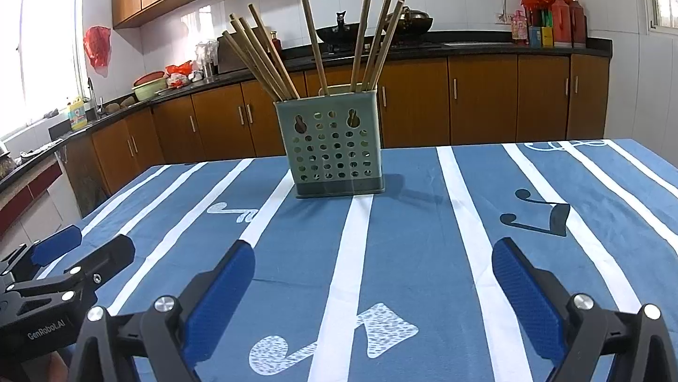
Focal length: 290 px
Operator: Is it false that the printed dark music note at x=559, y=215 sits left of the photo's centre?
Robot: yes
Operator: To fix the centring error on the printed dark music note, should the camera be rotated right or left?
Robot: right
